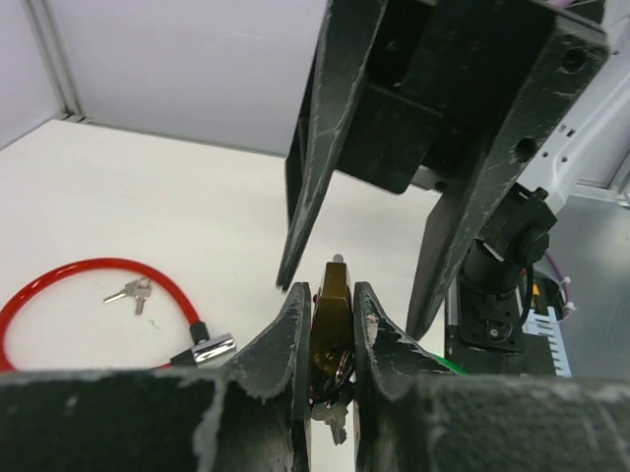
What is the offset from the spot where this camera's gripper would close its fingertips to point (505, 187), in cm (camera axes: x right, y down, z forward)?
(6.3, -3.7, 0.4)

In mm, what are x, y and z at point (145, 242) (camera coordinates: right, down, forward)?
(-214, 8, 551)

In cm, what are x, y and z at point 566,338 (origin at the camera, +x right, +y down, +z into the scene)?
(28.4, 11.6, 46.1)

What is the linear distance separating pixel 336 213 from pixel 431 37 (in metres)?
0.461

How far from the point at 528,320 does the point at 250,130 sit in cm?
57.0

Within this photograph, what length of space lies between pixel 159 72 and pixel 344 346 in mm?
777

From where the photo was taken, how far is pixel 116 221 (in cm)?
58.0

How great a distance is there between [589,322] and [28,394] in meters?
0.571

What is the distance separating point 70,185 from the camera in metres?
0.637

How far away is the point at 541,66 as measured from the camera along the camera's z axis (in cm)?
14.1

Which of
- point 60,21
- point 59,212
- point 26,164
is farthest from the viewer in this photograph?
point 60,21

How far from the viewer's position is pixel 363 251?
21.96 inches

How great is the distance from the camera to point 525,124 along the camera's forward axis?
0.148 m

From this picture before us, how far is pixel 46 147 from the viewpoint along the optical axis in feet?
2.335

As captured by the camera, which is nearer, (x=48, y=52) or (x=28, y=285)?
(x=28, y=285)

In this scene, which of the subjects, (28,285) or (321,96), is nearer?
(321,96)

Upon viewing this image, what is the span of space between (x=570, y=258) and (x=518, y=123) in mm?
506

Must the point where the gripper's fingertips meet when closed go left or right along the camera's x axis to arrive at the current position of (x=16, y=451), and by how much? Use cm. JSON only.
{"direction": "left", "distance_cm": 2.9}

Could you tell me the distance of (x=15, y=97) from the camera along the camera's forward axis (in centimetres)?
73.7

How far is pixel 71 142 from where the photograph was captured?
2.393ft

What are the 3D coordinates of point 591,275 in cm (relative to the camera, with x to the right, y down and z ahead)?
(36.6, 5.3, 53.8)

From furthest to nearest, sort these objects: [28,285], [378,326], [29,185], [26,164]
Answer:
1. [26,164]
2. [29,185]
3. [28,285]
4. [378,326]

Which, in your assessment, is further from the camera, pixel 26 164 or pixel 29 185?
pixel 26 164

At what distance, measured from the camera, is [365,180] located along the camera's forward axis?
210 mm

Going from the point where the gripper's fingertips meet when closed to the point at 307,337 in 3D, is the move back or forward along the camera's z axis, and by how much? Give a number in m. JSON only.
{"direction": "back", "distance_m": 0.051}

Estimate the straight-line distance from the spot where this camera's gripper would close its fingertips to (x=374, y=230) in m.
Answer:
0.450
